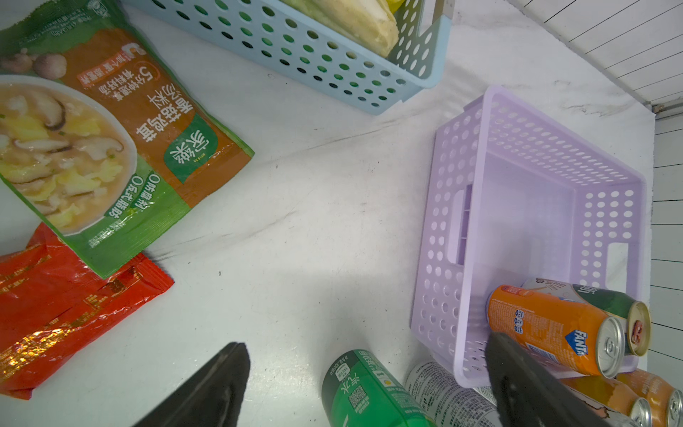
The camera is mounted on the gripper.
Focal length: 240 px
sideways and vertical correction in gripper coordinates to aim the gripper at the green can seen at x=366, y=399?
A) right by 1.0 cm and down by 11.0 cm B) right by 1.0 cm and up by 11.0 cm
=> A
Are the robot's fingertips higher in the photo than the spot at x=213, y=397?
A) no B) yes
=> B
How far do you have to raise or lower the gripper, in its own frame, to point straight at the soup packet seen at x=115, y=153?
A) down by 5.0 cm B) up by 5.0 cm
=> B
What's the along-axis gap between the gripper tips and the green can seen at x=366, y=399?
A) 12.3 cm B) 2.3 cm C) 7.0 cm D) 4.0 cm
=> D
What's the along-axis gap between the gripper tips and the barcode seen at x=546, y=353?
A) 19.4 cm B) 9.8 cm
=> B
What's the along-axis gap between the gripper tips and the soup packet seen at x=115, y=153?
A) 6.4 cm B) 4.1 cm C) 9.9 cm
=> C
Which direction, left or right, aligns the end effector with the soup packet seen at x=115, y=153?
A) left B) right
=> A
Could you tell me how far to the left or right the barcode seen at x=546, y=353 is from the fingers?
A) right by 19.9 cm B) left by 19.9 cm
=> A
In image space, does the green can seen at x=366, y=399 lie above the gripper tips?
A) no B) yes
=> A
